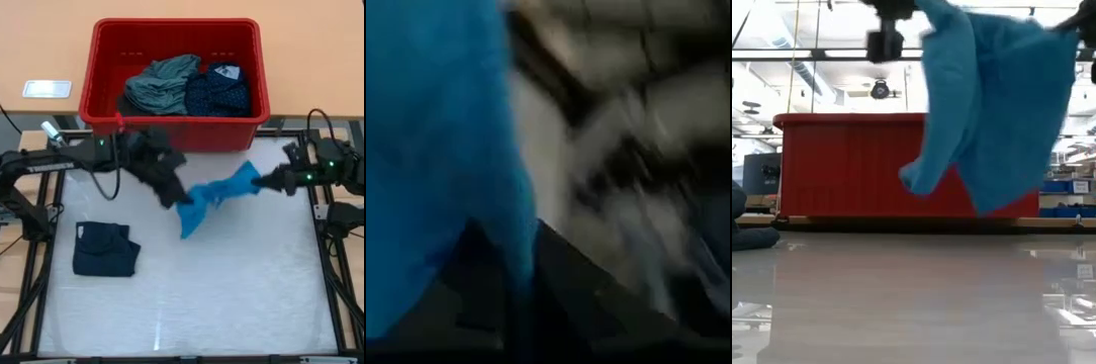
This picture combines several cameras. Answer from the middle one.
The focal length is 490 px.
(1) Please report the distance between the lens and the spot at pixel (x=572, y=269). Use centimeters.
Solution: Approximately 8.0 cm
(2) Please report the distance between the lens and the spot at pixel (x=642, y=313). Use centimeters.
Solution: Approximately 6.8 cm
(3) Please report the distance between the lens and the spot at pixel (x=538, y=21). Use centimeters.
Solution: Approximately 67.6 cm
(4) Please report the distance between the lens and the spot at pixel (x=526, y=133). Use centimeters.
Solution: Approximately 61.7 cm
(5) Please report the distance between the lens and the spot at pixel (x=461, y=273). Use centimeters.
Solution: Approximately 7.6 cm
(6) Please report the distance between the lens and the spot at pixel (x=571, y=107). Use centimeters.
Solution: Approximately 71.2 cm
